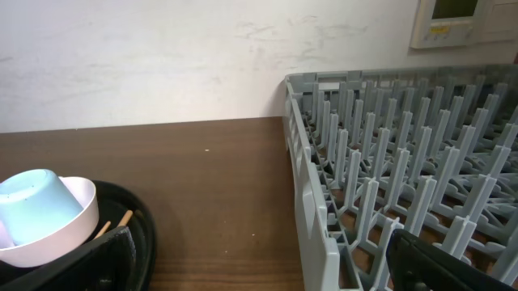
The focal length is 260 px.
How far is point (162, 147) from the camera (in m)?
0.54
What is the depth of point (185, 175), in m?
0.45
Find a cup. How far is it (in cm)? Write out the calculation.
Position in the image: (40, 206)
Opposite edges: (18, 173), (52, 233)
Apparent span = sqrt((52 - 18)^2 + (233 - 173)^2) = 69 px
Actual span ≈ 8.0 cm
Depth = focal length * actual span / apparent span = 260 * 8.0 / 69 = 30.1 cm
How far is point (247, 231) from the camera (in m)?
0.33
